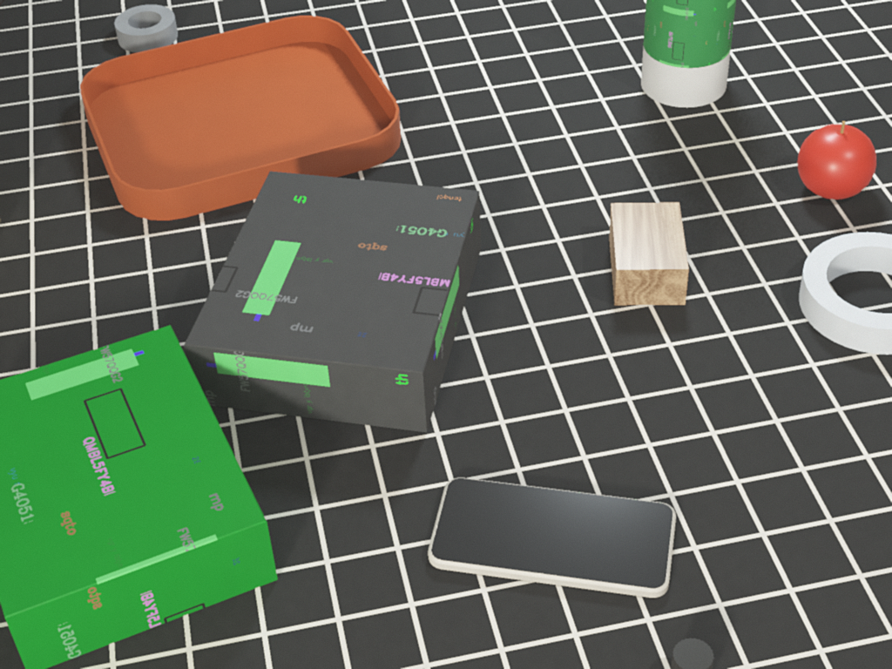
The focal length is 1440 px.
**What distance separates the block @ (648, 253) from the camera? Give it in millimeters.**
1065mm

**Report the point-to-point distance between the block @ (648, 253) and the tray @ (237, 115). Give it in millimeters.**
419mm

**the depth at the tray @ (237, 115)? Give it in millimeters.**
1277mm

**Along the viewing direction, how far away is the phone @ (554, 537)? Give it in millimeters.**
905mm

**What is the Euclidean distance between the phone @ (554, 537) and the spot at (166, 165)? Give it in millimeters.**
520mm

